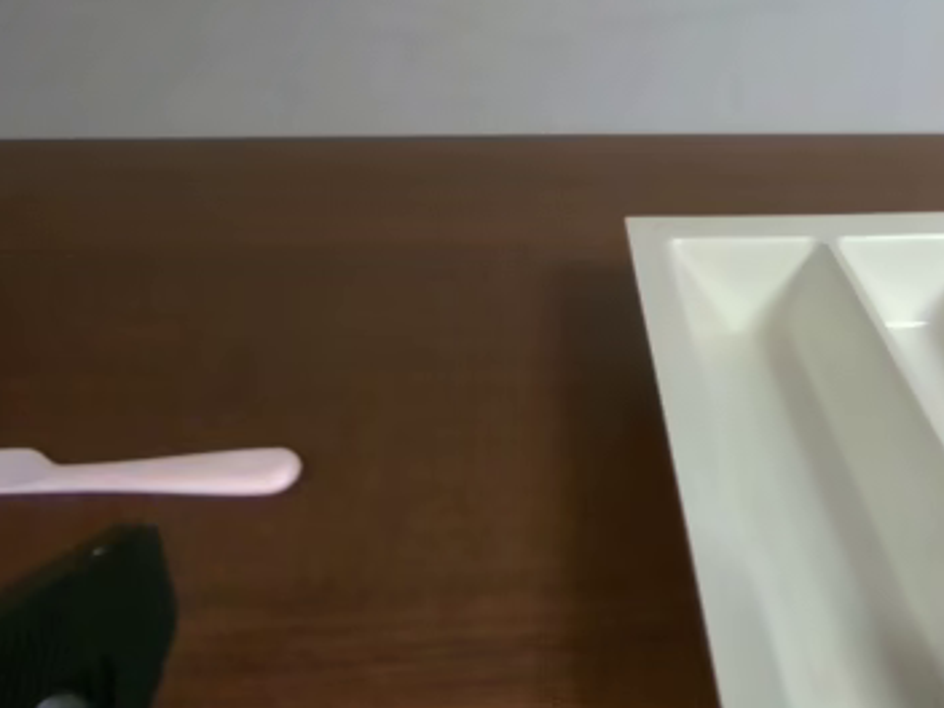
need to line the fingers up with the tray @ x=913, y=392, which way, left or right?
right
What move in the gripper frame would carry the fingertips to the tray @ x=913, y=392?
Right: 11.7 centimetres; down: 11.1 centimetres; forward: 19.1 centimetres.
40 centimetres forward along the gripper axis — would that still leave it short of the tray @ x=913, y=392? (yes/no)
No.
